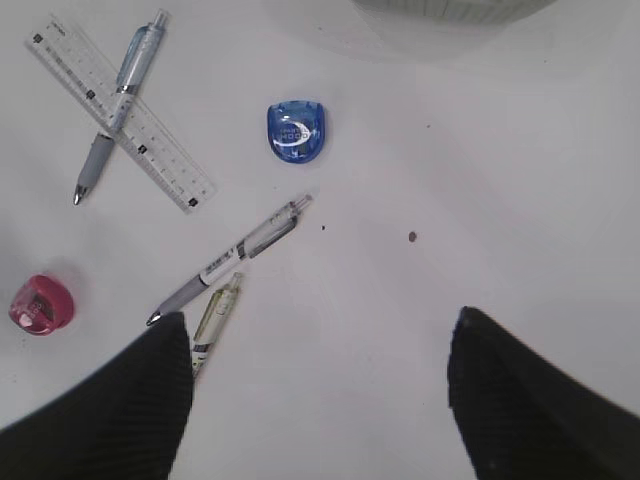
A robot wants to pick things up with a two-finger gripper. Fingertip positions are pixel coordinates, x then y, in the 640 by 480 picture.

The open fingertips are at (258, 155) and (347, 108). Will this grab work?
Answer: Yes

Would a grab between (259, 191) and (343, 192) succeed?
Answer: No

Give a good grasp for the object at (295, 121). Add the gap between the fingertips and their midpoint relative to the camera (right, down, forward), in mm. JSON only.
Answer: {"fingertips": [[256, 135], [342, 131]], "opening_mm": 58, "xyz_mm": [-16, -59, 328]}

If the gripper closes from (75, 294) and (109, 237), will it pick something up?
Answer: No

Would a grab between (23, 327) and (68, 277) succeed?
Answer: Yes

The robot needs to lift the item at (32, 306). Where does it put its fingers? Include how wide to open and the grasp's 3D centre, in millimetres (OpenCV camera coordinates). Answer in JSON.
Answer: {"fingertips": [[31, 262], [63, 343]], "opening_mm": 65, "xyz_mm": [-205, 61, 369]}

